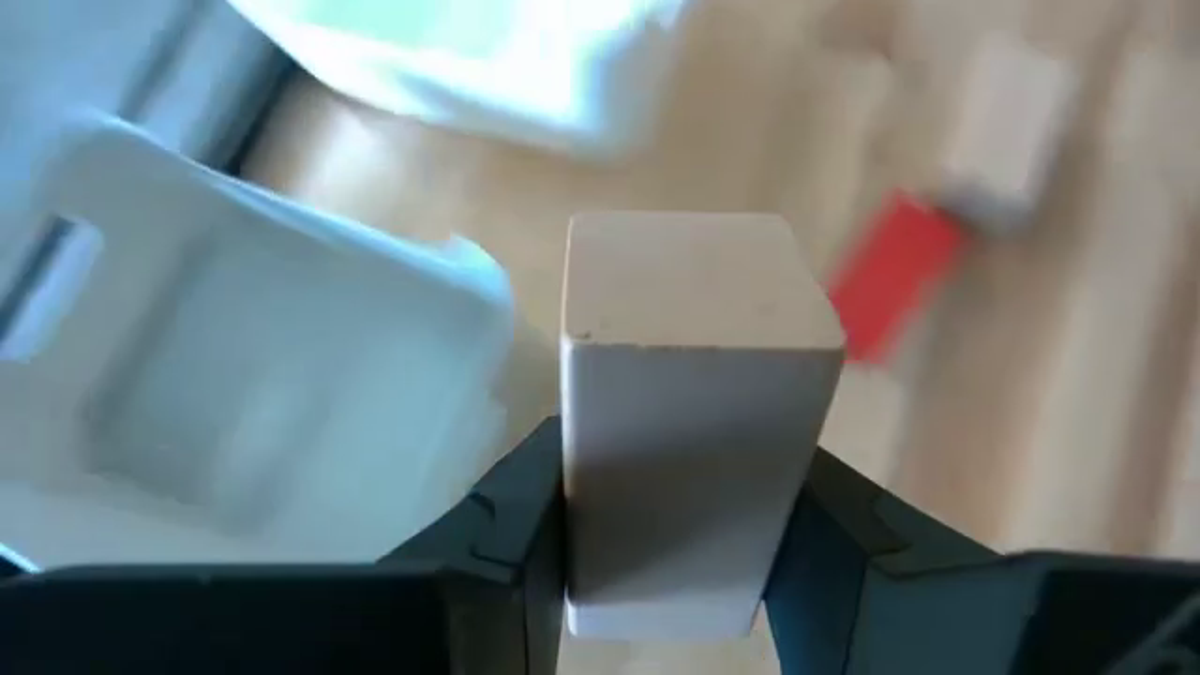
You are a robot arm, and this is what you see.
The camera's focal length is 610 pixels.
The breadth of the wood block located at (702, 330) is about 2.9 centimeters.
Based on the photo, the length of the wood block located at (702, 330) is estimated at 6.3 centimeters.
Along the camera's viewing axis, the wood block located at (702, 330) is 6.4 centimeters out.
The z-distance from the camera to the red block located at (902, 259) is 22.8 centimeters.
